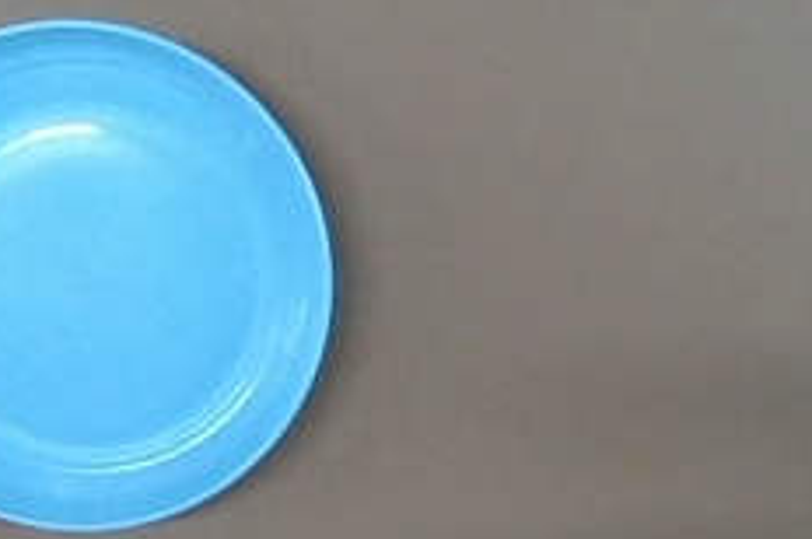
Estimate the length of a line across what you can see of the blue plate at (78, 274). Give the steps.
Physical size ≈ 19.9 cm
Edge pixels: (77, 22), (77, 530)
Size in pixels = 530 − 22 = 508 px
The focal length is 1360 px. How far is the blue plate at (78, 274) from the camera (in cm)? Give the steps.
Depth = focal length × physical size ÷ size in pixels = 1360 × 19.9 ÷ 508 = 53.3 cm
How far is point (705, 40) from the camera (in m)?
0.52
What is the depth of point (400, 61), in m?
0.53
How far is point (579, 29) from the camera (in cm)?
52.4
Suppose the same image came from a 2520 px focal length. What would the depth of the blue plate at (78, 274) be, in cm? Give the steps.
Depth = focal length × physical size ÷ size in pixels = 2520 × 19.9 ÷ 508 = 98.7 cm
